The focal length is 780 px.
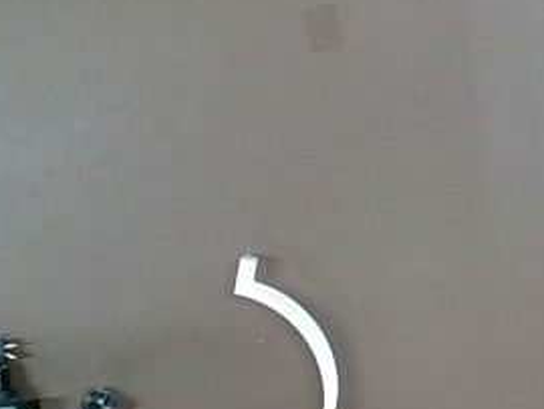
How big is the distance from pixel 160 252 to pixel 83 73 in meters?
0.135

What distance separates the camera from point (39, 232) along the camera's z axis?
59.3 centimetres

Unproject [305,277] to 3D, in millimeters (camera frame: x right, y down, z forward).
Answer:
(25, 52, 559)

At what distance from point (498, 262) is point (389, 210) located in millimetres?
85

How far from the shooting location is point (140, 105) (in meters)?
0.573

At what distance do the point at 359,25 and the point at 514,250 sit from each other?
0.622ft

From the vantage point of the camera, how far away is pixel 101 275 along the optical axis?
1.924 ft

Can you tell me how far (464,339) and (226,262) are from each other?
7.02 inches

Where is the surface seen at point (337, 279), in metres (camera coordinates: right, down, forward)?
(0.047, 0.053, 0.555)

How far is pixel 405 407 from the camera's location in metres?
0.552

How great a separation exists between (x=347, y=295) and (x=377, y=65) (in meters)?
0.162

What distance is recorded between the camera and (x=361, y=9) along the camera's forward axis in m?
0.540

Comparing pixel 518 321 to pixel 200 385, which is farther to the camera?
pixel 200 385

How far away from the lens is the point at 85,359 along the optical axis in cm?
59.3

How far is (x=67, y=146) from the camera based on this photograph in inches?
23.02

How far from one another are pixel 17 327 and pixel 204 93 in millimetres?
220

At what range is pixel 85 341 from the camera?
0.592 m

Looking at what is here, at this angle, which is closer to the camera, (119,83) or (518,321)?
(518,321)

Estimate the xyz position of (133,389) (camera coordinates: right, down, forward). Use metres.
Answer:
(-0.099, 0.136, 0.587)

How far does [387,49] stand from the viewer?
21.19 inches
